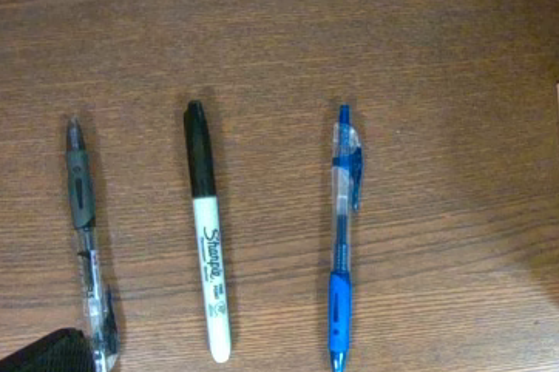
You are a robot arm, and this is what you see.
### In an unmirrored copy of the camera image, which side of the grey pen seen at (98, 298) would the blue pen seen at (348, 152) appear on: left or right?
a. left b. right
b

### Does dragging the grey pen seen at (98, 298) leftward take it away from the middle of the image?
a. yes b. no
a

